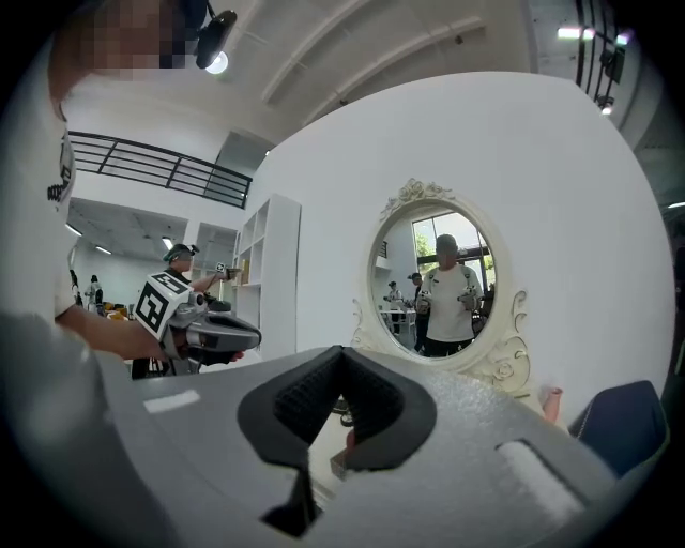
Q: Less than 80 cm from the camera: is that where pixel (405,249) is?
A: Yes.
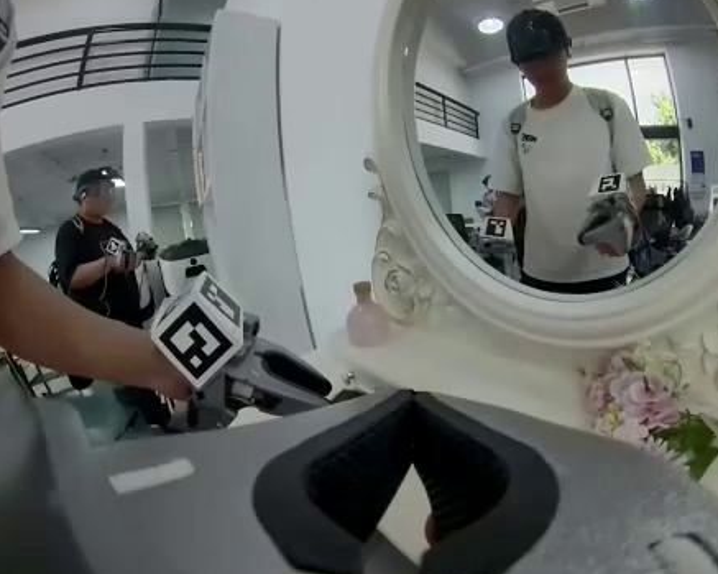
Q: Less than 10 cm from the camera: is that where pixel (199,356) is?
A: No.
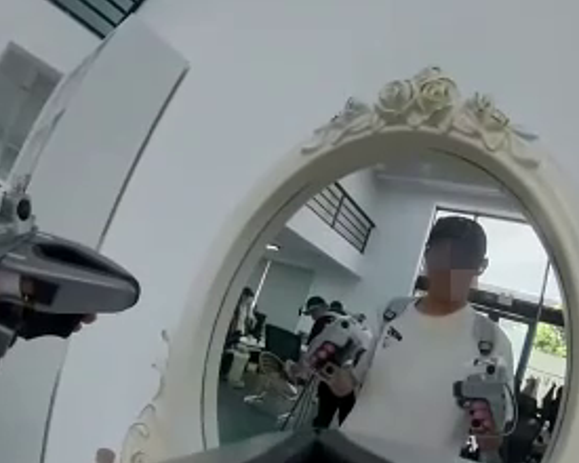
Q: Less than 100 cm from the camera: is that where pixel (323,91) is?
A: Yes.
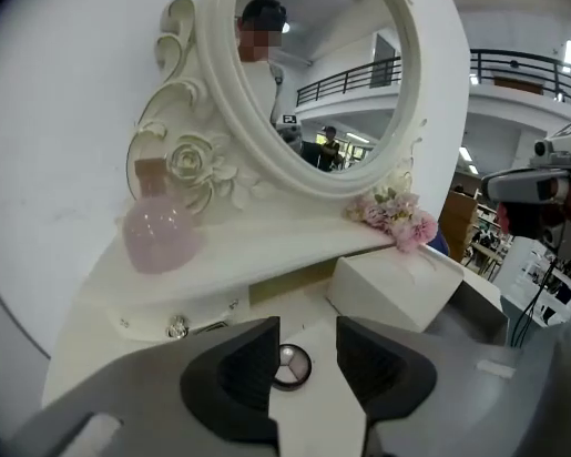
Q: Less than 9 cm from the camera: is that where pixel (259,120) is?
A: No.
